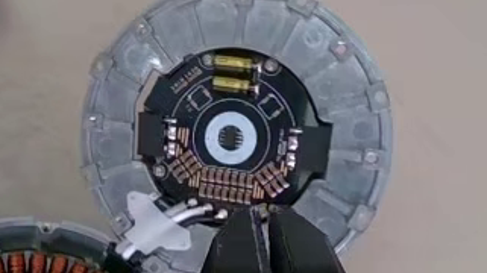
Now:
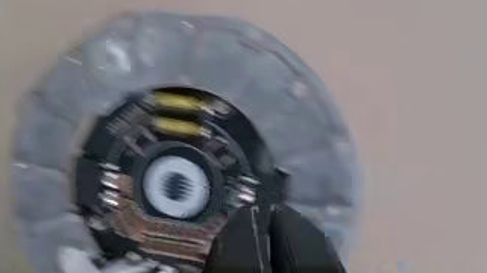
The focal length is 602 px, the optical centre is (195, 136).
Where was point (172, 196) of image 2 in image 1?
[226, 146]
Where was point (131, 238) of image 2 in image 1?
[189, 185]
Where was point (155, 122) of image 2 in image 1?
[212, 80]
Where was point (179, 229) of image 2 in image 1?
[233, 176]
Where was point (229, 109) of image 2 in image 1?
[278, 68]
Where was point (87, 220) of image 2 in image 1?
[150, 168]
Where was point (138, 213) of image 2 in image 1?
[196, 161]
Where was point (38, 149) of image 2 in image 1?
[109, 104]
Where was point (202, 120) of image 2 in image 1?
[254, 78]
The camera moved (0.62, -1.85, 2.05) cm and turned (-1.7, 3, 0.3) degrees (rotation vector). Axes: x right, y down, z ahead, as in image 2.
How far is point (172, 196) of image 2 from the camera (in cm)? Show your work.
Same point in image 1: (226, 146)
Lens distortion: small
Without the rotation = (226, 146) rotated by (1.7, -3, -0.3) degrees = (194, 128)
Disparity in y = 128 − 196 = -68 px
Pixels from centre = 128 − 136 = -8 px
Depth = (focal length × move down − pixels from centre × move ahead) ÷ disparity = (602 × (-1.85) − (-8) × 2.05) ÷ (-68) = (-1113.7 − (-16.4)) ÷ (-68) = -1097.3 ÷ (-68) = 16.1 cm
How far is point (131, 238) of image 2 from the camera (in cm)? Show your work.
Same point in image 1: (189, 185)
Lens distortion: small
Without the rotation = (189, 185) rotated by (1.7, -3, -0.3) degrees = (158, 167)
Disparity in y = 167 − 238 = -71 px
Pixels from centre = 167 − 136 = 31 px
Depth = (focal length × move down − pixels from centre × move ahead) ÷ disparity = (602 × (-1.85) − 31 × 2.05) ÷ (-71) = (-1113.7 − 63.55) ÷ (-71) = -1177.25 ÷ (-71) = 16.6 cm
